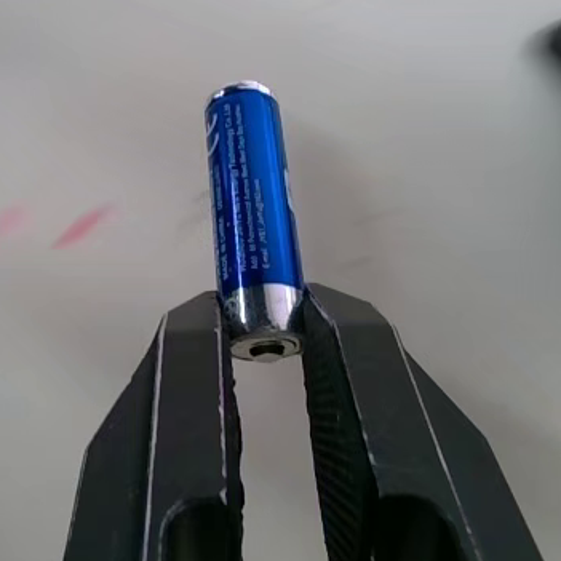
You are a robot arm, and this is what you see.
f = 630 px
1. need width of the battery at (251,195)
1.3cm.
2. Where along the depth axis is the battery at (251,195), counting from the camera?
10.3cm.
